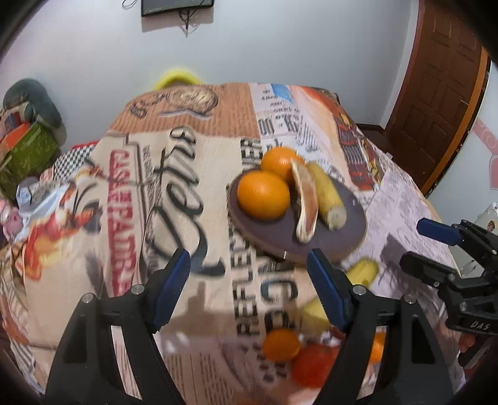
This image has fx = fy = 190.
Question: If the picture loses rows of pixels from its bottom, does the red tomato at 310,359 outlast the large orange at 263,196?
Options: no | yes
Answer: no

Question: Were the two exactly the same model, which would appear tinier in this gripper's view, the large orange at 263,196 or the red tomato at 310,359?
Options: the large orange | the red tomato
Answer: the large orange

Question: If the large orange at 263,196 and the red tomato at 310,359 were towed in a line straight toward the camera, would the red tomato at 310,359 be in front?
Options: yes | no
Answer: yes

